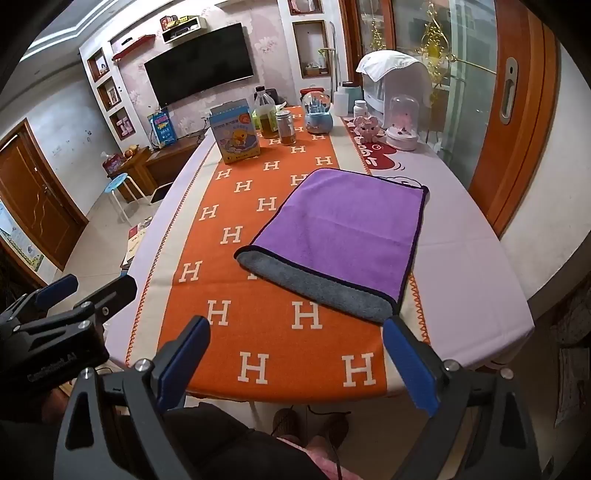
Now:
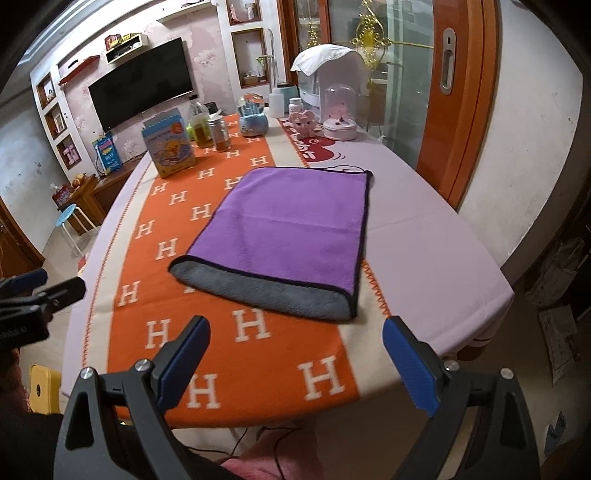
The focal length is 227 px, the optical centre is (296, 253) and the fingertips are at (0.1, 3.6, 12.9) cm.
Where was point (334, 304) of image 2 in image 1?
[381, 309]
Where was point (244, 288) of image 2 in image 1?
[306, 283]
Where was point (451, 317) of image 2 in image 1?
[473, 338]
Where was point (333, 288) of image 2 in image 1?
[382, 295]
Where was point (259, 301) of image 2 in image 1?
[317, 297]
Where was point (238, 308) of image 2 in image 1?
[297, 300]
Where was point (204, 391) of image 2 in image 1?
[255, 368]
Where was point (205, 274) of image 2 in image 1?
[270, 265]
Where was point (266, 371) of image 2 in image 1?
[314, 357]
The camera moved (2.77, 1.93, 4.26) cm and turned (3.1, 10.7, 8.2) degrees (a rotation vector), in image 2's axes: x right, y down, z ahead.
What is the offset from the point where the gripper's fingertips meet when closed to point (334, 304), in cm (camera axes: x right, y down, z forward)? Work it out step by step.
Same point in image 1: (381, 309)
Lens distortion: too large to triangulate
Depth ≈ 26.9 cm
Right of the camera ≈ 4.7 cm
Down from the camera ≈ 6.2 cm
Offset = (right, down, depth) - fingertips = (4.7, 6.2, 26.9) - (0.1, 3.6, 12.9) = (4.6, 2.6, 14.0) cm
Would closing now pinch that exact spot? no
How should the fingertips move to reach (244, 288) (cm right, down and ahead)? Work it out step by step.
Same point in image 1: (306, 283)
Lens distortion: small
With the camera's turn undone = (306, 283) rotated by (-3.1, -10.7, -8.2) degrees = (269, 297)
Parallax in x = 269 - 244 = 25 px
Pixels from centre = 269 - 296 = -27 px
Depth = (focal length * move right - pixels from centre * move ahead) / parallax = (227 * 2.77 - (-27) * 4.26) / 25 = (628.79 - (-115.02)) / 25 = 743.81 / 25 = 29.8 cm
Right of the camera ≈ -7.0 cm
Down from the camera ≈ 4.7 cm
Offset = (right, down, depth) - fingertips = (-7.0, 4.7, 29.8) - (0.1, 3.6, 12.9) = (-7.1, 1.1, 16.9) cm
Would closing now pinch that exact spot? no
